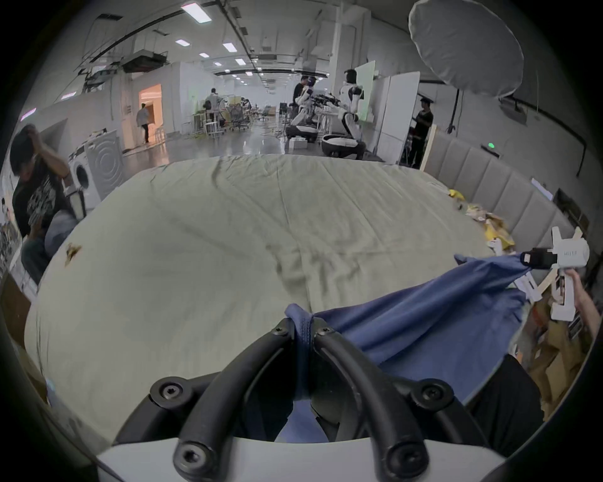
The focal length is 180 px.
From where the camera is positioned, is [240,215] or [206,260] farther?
[240,215]

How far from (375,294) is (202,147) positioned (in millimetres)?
4486

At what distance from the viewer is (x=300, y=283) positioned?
0.967 ft

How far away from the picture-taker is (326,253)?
35.5 cm

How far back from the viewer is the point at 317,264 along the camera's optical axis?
1.084ft

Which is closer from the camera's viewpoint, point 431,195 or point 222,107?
point 431,195

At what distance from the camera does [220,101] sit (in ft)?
13.862

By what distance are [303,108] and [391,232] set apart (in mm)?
3898

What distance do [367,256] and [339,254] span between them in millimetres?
61

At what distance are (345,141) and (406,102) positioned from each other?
1.267 meters

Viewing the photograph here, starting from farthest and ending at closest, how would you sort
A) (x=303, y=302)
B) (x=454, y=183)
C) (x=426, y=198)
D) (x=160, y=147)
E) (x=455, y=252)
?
(x=160, y=147), (x=454, y=183), (x=426, y=198), (x=455, y=252), (x=303, y=302)

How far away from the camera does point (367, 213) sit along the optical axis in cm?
49.7

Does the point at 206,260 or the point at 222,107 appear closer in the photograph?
the point at 206,260

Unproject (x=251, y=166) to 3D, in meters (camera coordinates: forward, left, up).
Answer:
(0.706, 0.218, 0.324)

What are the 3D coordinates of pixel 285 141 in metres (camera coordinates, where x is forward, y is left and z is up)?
(3.527, 0.361, 2.219)

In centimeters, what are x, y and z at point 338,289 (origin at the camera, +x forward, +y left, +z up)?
(29.3, -6.2, -8.1)

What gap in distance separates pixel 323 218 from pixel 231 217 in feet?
0.759

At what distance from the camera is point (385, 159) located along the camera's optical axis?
112.69 inches

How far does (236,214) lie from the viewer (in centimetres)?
42.9

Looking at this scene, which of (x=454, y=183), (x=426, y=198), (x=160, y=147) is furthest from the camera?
(x=160, y=147)

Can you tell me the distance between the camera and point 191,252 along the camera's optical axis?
1.043 ft

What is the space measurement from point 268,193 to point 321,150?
3053 mm

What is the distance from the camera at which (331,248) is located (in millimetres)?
369
